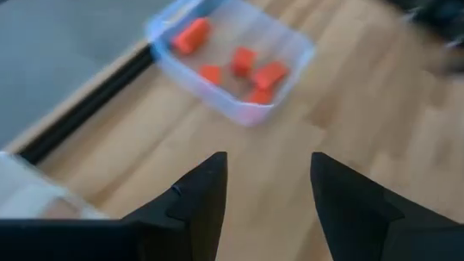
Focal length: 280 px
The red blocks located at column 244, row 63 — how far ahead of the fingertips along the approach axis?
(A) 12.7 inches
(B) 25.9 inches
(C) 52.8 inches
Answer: A
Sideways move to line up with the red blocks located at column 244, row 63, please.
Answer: Left 0.6 inches
